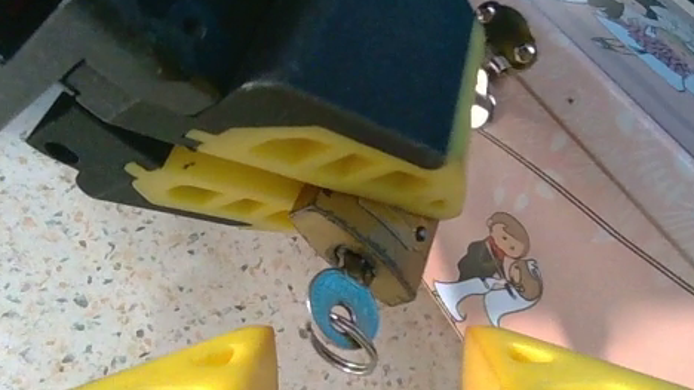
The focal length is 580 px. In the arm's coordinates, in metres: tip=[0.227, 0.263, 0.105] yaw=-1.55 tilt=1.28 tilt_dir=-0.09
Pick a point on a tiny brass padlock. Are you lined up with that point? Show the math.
Tiny brass padlock: pixel (362, 232)
Where the gripper would land if lowered straight down: below the picture
Error right in the picture ≈ -0.003 m
Error up in the picture ≈ 0.022 m
Picture right, in the arm's axes = (cos(yaw), sin(yaw)) = (cos(-1.55), sin(-1.55)) = (0.021, -1.000)
Picture up, in the arm's axes = (-sin(yaw), cos(yaw)) = (1.000, 0.021)
Move = error right * picture right + error up * picture up = -0.003 * (0.021, -1.000) + 0.022 * (1.000, 0.021) = (0.022, 0.003) m
New position = tip + move = (0.227, 0.263) + (0.022, 0.003) = (0.249, 0.266) m
Length of the move = sqrt(0.022^2 + 0.003^2) = 0.022 m
Lined up (within 0.02 m)? 0.022 >= 0.02, so no
